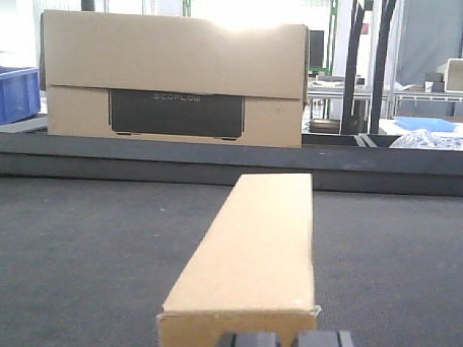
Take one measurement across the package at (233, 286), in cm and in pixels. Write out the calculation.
True size ≈ 5.3 cm
Edge pixels: (170, 290), (314, 283)
Size in pixels = sqrt((314 - 170)^2 + (290 - 283)^2) = 144 px
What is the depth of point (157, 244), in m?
0.633
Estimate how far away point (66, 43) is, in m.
0.871
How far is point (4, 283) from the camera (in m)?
0.511
